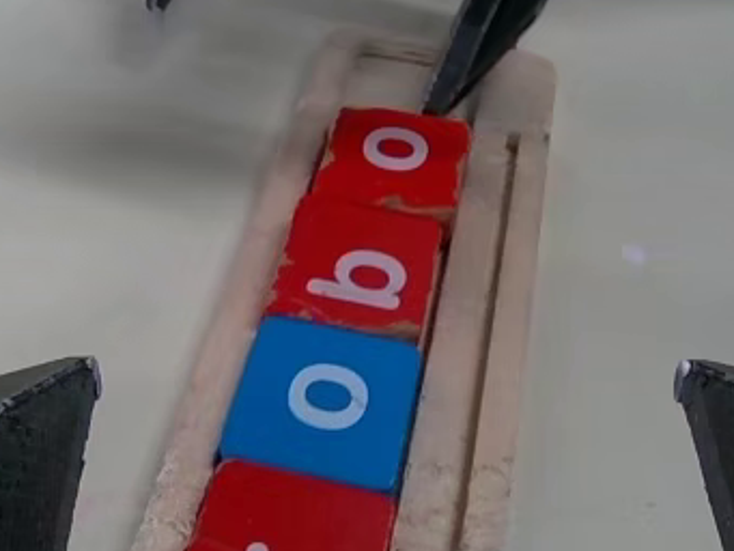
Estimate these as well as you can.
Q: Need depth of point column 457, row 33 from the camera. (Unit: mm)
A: 198 mm.
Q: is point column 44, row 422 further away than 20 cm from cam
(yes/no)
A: No.
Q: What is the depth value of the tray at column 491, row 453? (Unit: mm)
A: 149 mm.
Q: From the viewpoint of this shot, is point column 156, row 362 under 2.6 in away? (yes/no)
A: No.
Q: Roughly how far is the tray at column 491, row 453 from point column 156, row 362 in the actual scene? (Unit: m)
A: 0.065 m.
